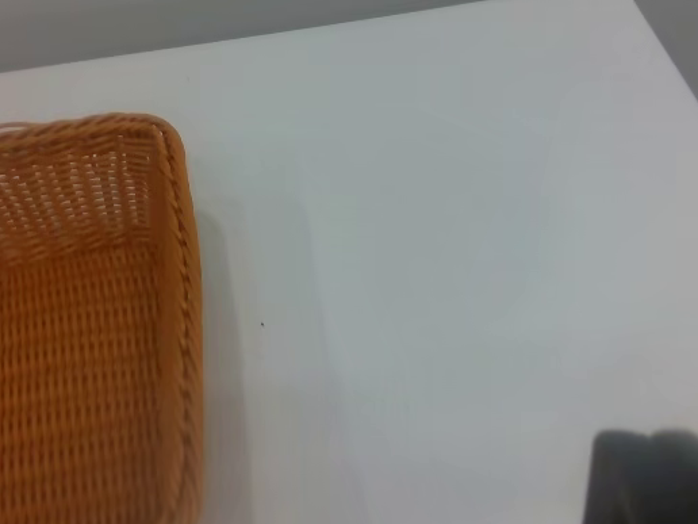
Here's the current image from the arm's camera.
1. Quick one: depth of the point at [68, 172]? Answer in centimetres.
It's 49.1 cm away.
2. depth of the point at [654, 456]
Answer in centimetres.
The depth is 11.8 cm.
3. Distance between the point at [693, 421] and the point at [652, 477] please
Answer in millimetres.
Roughly 356 mm.
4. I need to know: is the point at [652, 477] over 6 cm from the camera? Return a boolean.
True
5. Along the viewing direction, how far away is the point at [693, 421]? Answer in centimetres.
Somewhere near 43.3 cm.
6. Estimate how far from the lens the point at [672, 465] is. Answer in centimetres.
Looks like 11.3 cm.
